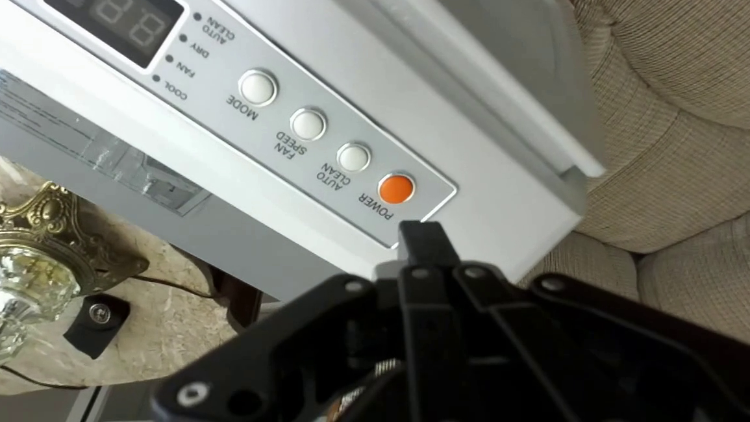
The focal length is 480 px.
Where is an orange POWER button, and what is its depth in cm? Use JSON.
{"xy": [396, 189], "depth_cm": 22.6}
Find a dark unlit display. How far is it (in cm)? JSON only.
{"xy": [115, 9], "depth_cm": 17.7}
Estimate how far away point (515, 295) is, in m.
0.12
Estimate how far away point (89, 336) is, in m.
0.80
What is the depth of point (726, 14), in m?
0.46
